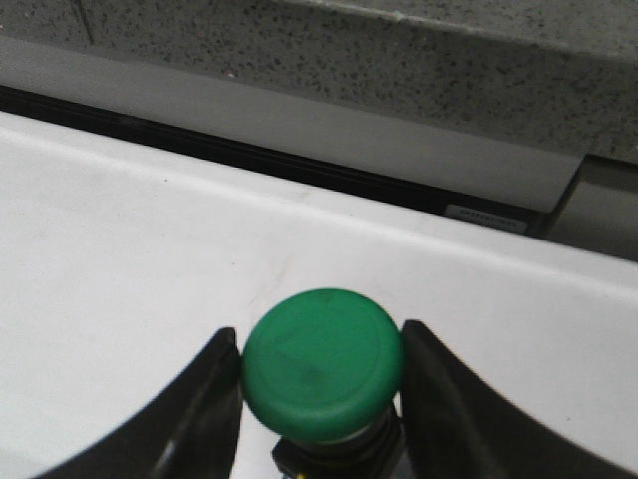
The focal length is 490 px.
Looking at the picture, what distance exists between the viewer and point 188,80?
0.802 ft

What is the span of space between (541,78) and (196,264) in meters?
0.157

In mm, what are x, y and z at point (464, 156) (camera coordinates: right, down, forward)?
(68, -33, 227)

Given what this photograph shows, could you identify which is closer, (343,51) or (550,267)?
(343,51)

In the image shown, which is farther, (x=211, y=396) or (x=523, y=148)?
(x=523, y=148)

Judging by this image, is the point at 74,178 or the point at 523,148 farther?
the point at 74,178

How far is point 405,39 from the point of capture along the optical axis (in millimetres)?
179

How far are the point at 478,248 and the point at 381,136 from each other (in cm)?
7.0

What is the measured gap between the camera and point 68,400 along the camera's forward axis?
17.8 centimetres

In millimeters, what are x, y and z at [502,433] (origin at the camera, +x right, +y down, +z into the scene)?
(26, 29, 70)

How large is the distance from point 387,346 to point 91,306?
0.149 m

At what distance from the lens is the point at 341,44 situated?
0.615ft

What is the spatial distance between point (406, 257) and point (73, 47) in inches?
7.31

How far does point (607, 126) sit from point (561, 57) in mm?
33

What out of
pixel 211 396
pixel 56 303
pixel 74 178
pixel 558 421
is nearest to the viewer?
pixel 211 396

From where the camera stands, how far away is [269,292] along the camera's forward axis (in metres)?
0.213

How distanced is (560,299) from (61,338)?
0.684 ft

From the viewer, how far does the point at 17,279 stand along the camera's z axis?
0.213m

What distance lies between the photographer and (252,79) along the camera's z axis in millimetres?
211

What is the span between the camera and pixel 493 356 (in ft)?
0.646

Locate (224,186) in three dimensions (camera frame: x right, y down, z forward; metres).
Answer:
(-0.047, -0.022, 0.254)

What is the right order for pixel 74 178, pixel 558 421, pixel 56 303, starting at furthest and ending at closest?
pixel 74 178 → pixel 56 303 → pixel 558 421

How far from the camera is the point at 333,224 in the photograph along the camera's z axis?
0.239 m
